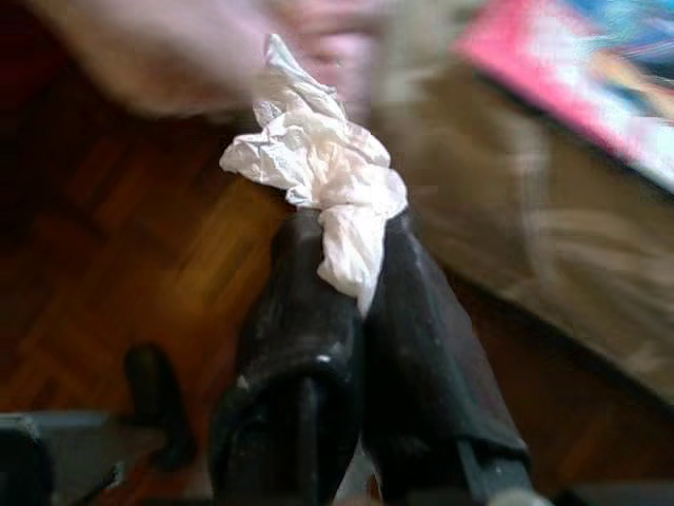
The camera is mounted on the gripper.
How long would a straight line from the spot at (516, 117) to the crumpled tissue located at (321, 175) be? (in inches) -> ~8.1 inches.
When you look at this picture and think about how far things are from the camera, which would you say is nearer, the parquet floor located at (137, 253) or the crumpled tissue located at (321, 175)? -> The crumpled tissue.
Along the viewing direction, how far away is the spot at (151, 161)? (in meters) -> ~0.837 meters.
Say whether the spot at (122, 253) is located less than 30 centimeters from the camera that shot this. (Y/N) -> N.
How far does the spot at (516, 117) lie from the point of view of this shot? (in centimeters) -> ~24.1 centimeters.
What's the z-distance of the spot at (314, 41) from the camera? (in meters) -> ~0.242 meters.
